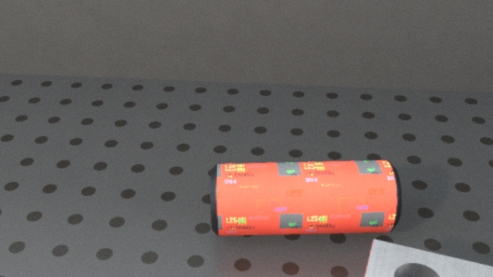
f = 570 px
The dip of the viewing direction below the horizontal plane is 35 deg.
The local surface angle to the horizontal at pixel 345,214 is 75 deg.
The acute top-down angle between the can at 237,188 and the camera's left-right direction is 2 deg.
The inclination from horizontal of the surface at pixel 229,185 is 26 deg.
